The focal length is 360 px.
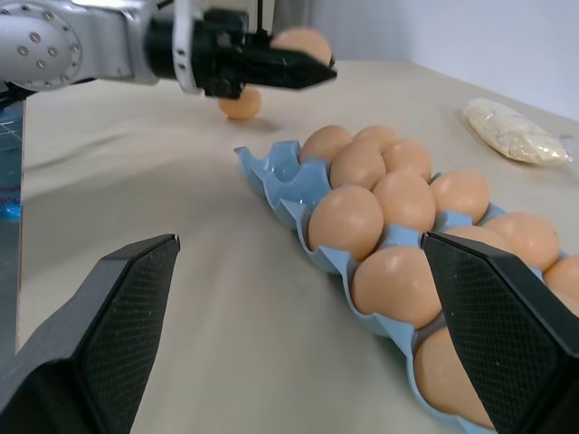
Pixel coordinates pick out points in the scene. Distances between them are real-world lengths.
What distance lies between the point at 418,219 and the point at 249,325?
4.53 inches

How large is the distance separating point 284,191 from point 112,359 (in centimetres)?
19.7

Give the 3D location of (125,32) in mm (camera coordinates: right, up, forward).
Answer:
(-107, 125, 240)

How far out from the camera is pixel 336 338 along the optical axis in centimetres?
18.2

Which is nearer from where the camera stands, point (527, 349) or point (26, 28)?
point (527, 349)

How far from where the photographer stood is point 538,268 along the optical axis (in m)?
0.20

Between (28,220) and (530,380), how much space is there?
27.4 centimetres

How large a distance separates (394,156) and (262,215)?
110 millimetres

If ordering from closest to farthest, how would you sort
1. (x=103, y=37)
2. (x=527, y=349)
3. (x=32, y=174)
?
(x=527, y=349), (x=103, y=37), (x=32, y=174)

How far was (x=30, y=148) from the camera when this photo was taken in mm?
311

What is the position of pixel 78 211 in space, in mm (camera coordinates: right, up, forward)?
(-142, 3, 246)

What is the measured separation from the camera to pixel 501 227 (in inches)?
8.16

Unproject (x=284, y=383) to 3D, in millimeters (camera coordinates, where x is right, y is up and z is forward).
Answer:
(0, -75, 158)

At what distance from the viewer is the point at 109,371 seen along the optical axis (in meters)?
0.06

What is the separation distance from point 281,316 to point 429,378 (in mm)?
78

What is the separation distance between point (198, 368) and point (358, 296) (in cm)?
8.0

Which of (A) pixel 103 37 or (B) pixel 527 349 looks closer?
(B) pixel 527 349

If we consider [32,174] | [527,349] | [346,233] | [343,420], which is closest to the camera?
[527,349]

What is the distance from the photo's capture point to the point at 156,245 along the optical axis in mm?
87

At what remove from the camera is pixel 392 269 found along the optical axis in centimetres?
16.1

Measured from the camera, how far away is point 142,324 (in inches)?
2.99

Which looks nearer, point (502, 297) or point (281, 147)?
point (502, 297)

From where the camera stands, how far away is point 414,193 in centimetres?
21.7
